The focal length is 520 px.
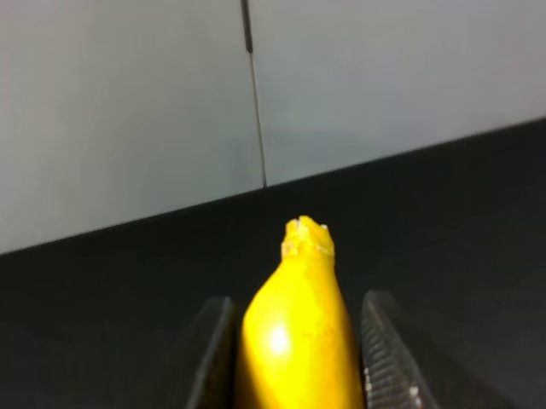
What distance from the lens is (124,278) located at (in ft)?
1.430

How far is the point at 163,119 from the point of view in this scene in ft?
1.363

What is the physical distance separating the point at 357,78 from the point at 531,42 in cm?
15.3

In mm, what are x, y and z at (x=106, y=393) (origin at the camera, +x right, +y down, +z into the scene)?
(-120, 138, 376)

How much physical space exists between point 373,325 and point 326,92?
14.16 inches

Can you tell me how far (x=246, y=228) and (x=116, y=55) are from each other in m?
0.181

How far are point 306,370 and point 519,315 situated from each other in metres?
0.344

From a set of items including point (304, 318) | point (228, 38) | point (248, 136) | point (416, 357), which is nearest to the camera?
point (416, 357)

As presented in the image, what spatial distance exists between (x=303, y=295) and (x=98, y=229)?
415 millimetres

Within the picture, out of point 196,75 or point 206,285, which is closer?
point 196,75

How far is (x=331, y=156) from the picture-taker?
498 millimetres

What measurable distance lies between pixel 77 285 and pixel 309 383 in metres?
0.383

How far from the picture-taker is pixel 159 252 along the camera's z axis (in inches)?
17.70

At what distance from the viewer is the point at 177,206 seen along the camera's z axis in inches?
19.27

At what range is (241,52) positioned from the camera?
38.2 centimetres

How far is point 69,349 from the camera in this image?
1.309 feet

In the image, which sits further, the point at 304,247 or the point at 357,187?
the point at 357,187

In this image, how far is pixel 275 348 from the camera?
0.095m

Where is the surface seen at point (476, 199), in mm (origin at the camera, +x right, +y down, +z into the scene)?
(177, -2, 454)

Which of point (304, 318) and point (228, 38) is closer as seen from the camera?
point (304, 318)

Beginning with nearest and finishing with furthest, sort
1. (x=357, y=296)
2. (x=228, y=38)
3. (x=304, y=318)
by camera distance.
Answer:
(x=304, y=318)
(x=228, y=38)
(x=357, y=296)

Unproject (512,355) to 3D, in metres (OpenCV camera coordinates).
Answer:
(0.168, 0.108, 0.368)

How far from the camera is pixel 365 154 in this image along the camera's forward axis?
1.665 ft
